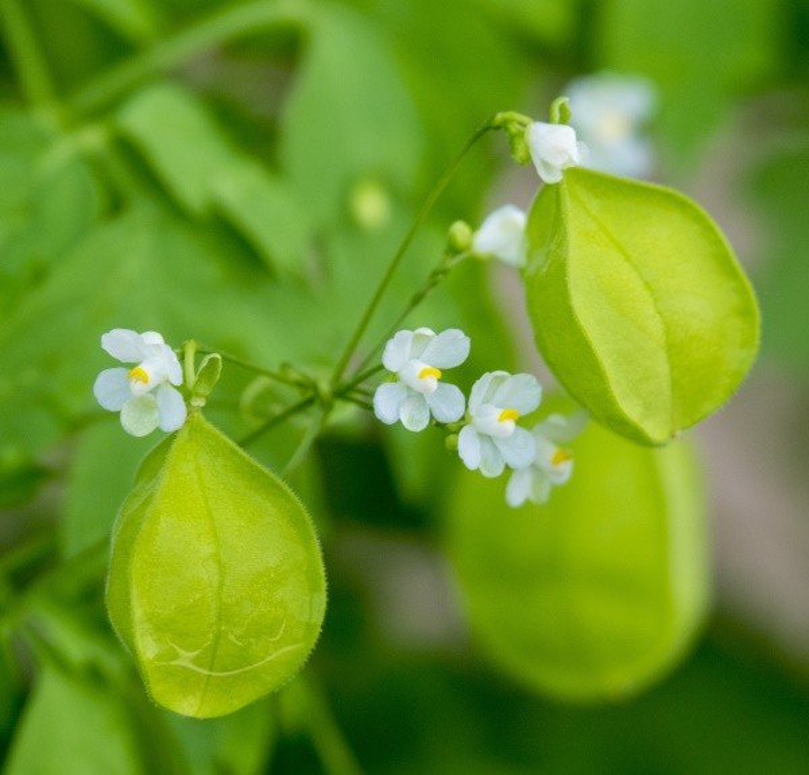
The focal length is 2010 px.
(1) How far off is the flower cluster at pixel (479, 417) from whoever took this picture (centimeters)?
Solution: About 19.6 cm.
(2) In this picture, how far from the camera is the inflated green seed pod at pixel (215, 574) (centimeters)?
Solution: About 18.4 cm.
(3) I'm wondering how far the small white flower at pixel (142, 383) is from the flower cluster at pixel (479, 417). In centimeters, please.
Solution: About 3.3 cm.
